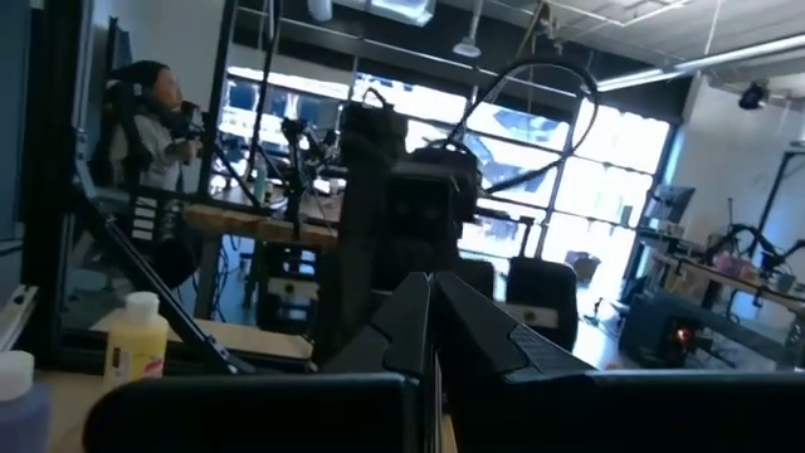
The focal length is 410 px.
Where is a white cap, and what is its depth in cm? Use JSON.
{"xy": [141, 301], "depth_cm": 39.4}
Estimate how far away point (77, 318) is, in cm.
55.0
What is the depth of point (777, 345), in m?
2.536
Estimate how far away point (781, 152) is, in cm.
367.7
